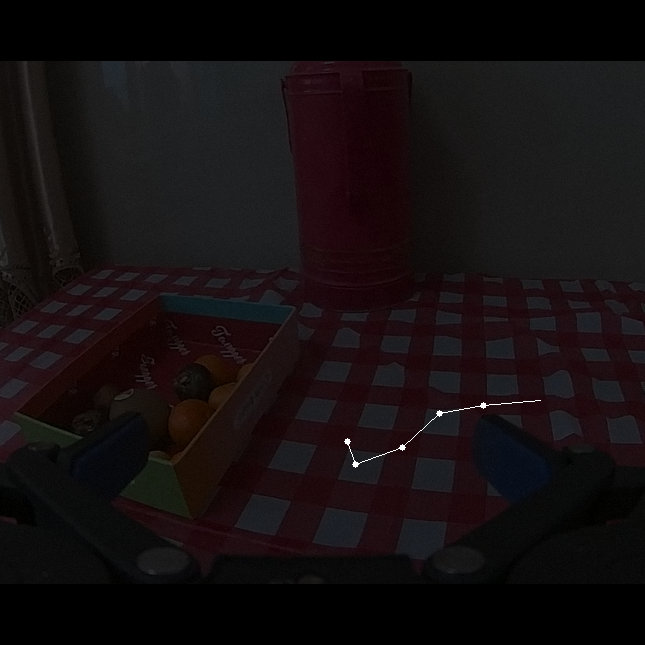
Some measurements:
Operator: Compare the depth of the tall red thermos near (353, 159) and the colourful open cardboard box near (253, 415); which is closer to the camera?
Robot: The nearer to the camera, of the tall red thermos near (353, 159) and the colourful open cardboard box near (253, 415), is the colourful open cardboard box.
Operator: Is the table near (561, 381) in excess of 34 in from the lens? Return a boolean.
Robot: false
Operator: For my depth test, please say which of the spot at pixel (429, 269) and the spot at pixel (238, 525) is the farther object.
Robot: Measured from the camera, the farther of the spot at pixel (429, 269) and the spot at pixel (238, 525) is the spot at pixel (429, 269).
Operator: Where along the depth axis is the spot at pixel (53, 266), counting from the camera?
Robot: The spot at pixel (53, 266) sits 32.3 in from the camera.
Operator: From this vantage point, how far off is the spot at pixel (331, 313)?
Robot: Measured from the camera, the spot at pixel (331, 313) is 24.1 in away.
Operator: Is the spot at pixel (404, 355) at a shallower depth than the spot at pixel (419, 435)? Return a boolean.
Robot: false
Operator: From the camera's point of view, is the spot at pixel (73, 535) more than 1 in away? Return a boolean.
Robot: true
